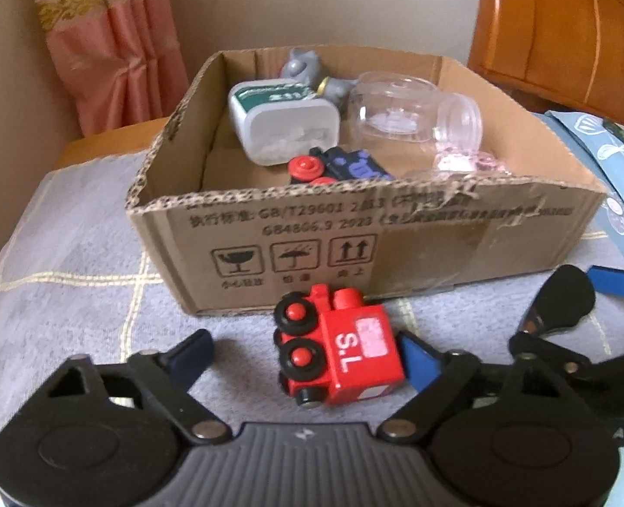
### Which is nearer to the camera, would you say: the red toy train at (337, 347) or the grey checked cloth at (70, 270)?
the red toy train

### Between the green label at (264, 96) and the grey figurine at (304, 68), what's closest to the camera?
the green label

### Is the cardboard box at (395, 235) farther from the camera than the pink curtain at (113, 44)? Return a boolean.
false

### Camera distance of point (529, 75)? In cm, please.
55.0 cm

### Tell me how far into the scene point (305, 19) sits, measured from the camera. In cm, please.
64.4 cm

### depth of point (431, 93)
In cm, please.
24.4 cm

